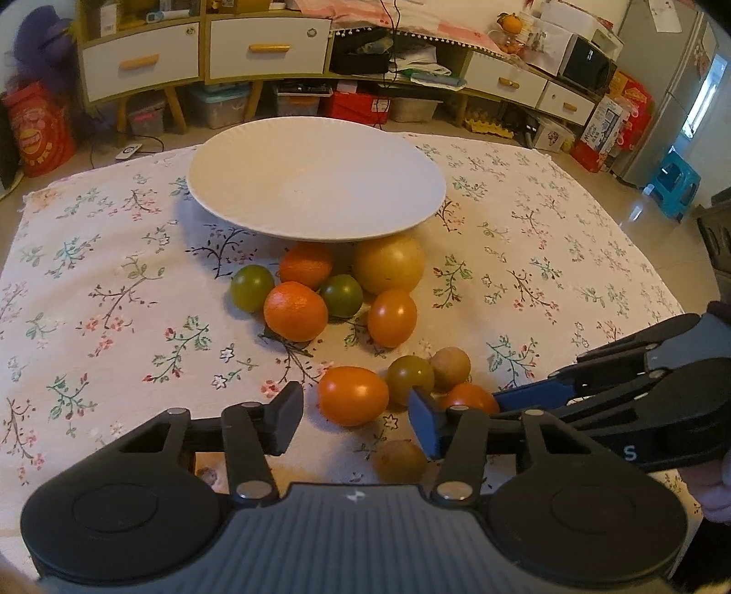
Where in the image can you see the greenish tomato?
(410, 379)

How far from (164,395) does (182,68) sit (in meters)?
0.998

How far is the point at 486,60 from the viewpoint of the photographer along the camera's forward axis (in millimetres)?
961

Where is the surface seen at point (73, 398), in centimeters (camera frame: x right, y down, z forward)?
(-16.9, 5.2, 14.7)

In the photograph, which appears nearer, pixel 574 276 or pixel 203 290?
pixel 203 290

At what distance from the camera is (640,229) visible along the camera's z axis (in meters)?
1.268

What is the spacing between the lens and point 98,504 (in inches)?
1.73

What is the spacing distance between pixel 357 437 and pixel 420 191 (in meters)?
0.200

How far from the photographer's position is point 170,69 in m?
0.682

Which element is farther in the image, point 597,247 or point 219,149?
point 597,247

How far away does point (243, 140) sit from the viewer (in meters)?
0.274

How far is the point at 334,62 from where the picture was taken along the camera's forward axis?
2.837 feet

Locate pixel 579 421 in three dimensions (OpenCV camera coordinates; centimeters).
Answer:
(8.3, 4.0, 10.1)

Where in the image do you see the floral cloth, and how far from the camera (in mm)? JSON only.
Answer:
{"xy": [114, 274], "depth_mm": 200}

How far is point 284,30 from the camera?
0.719m

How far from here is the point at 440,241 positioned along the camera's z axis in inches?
10.88

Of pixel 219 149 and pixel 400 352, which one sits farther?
pixel 219 149

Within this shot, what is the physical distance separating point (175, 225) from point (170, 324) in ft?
0.285

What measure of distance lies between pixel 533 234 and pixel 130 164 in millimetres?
438
